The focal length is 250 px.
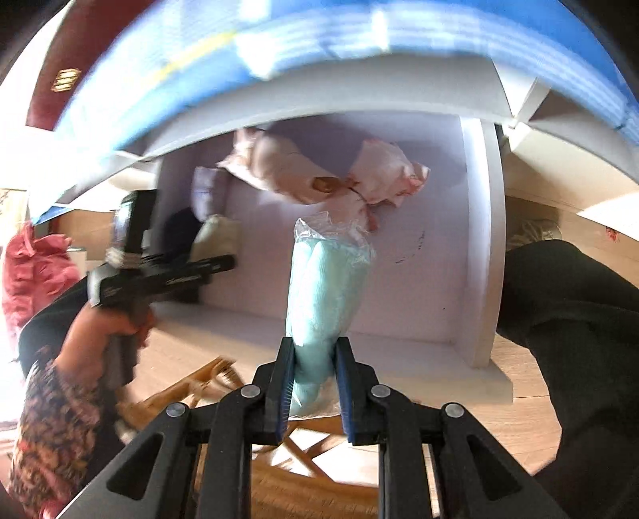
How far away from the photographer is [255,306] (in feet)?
1.202

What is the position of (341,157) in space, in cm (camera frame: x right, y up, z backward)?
(3.6, 16.7, -31.1)

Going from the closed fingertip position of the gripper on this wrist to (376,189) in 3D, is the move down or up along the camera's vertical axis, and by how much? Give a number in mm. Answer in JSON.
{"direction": "up", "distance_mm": 147}

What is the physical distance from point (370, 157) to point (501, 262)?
0.199 m

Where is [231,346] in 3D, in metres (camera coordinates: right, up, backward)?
(-0.099, -0.081, -0.266)

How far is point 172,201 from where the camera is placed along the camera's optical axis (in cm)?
35.6

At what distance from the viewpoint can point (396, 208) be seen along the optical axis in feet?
0.956

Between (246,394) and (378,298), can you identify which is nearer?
(246,394)

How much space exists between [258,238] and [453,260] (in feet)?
0.902

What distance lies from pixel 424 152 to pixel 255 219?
0.264 metres

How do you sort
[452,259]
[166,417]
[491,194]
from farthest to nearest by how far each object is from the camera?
1. [452,259]
2. [491,194]
3. [166,417]

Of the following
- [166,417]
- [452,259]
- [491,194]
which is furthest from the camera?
[452,259]

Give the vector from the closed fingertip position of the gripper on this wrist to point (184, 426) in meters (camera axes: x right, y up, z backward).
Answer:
(-0.043, -0.011, 0.070)

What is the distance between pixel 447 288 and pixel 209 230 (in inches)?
13.64

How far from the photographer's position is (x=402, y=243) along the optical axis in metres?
0.293

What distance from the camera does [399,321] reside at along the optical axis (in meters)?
0.298

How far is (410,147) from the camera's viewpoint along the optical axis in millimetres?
273

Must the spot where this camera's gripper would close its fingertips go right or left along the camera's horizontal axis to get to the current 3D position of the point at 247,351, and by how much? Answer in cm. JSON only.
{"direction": "left", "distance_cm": 7.8}

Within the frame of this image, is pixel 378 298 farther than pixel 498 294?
Yes

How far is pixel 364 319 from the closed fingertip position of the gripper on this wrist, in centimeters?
19.5

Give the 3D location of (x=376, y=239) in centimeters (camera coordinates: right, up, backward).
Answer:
(7.6, 4.8, -30.4)

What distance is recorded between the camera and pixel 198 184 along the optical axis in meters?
0.356

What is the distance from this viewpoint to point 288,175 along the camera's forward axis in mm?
302

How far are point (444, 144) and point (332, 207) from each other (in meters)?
0.179

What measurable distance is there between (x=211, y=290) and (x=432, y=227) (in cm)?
35.8

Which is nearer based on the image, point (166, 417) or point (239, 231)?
point (166, 417)

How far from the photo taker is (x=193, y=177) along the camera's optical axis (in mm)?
379
